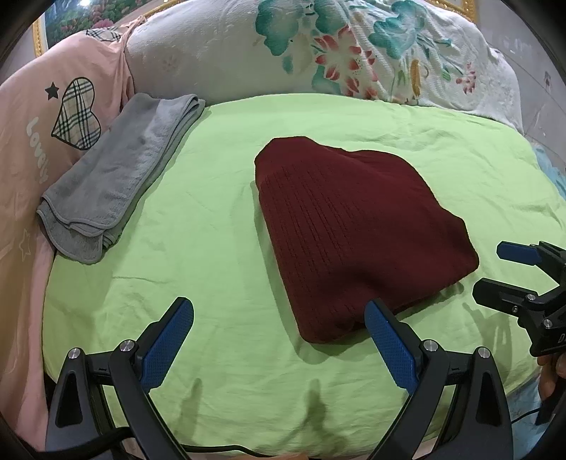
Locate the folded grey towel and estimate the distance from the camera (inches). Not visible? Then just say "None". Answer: column 117, row 177, 13.1 inches
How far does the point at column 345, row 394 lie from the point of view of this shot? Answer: 6.1 inches
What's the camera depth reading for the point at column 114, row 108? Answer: 16.4 inches
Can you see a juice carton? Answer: nope
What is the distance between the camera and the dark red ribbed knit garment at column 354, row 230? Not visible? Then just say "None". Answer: 7.2 inches
